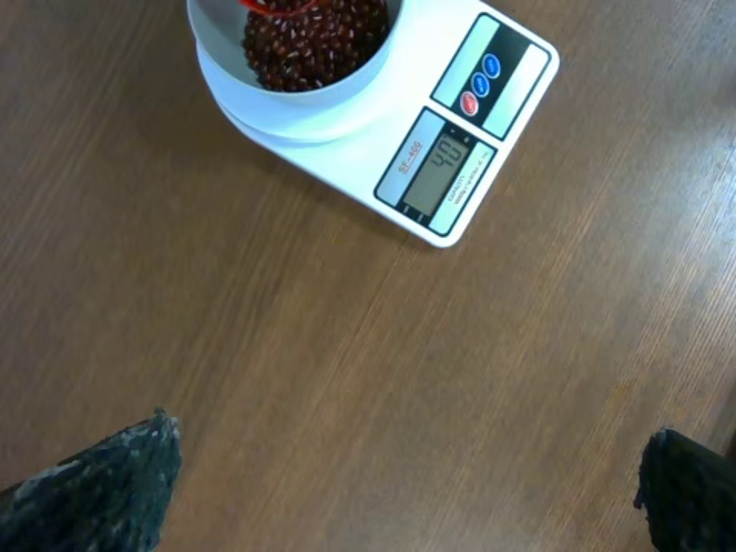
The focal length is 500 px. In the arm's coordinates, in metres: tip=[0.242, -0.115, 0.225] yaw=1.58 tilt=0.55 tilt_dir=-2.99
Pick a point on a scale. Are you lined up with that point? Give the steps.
Scale: at (408, 144)
Spot straight below the gripper: (446, 360)
Gap right in the image ≈ -0.025 m
Gap up in the image ≈ 0.139 m
Image right, in the arm's axes = (cos(yaw), sin(yaw)) = (cos(1.58), sin(1.58)) = (-0.009, 1.000)
Image up, in the arm's axes = (-sin(yaw), cos(yaw)) = (-1.000, -0.009)
Move = gap right · image right + gap up · image up = -0.025 · (-0.009, 1.000) + 0.139 · (-1.000, -0.009) = (-0.139, -0.026) m
Goal = tip + move = (0.242, -0.115) + (-0.139, -0.026) = (0.103, -0.141) m
Distance to move = √((-0.139)² + (-0.026)²) = 0.141 m
Lined up (within 0.02 m)? 0.141 ≥ 0.02, so no
